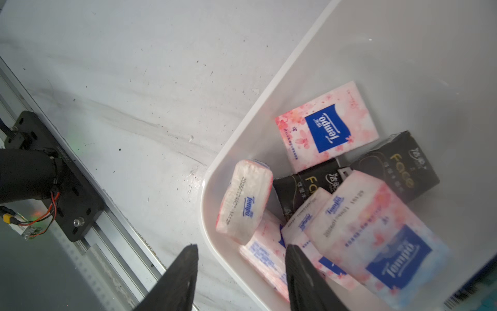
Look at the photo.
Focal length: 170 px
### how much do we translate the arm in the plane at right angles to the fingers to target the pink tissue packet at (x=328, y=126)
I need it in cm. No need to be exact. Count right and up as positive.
(7, 4)

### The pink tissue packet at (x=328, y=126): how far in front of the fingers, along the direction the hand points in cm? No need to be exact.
9

